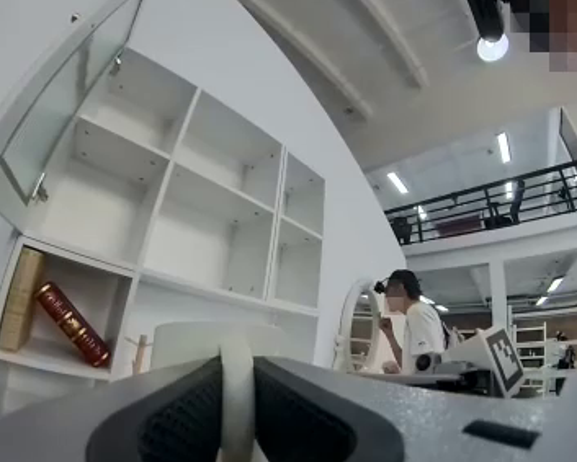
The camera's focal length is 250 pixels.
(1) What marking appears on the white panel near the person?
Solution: A black-and-white square marker pattern
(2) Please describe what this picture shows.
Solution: A low, tilted view from a gripper shows a white wall-mounted shelving unit, a person in a white shirt near a round mirror, and an upper level with a black railing.
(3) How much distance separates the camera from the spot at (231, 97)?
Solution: 117.3cm
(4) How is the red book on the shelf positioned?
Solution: Leaning at an angle
